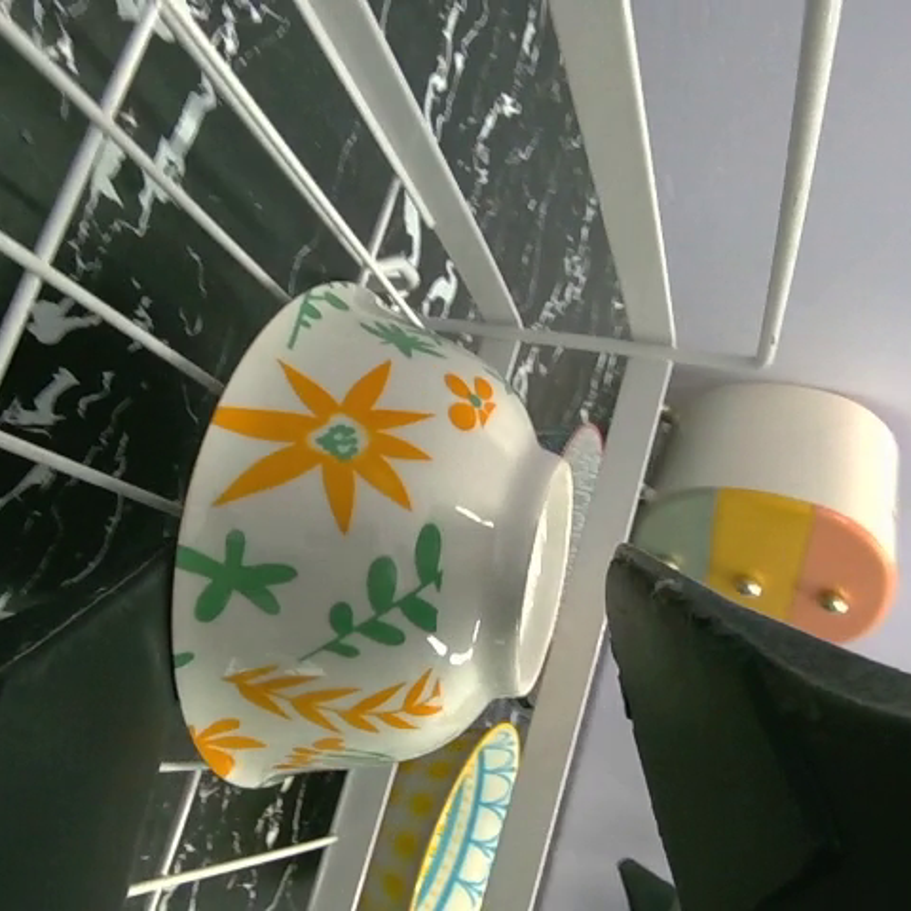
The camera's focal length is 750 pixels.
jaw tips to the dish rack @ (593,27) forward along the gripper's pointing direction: 57 mm
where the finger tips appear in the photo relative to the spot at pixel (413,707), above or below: above
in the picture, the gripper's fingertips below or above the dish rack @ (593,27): below
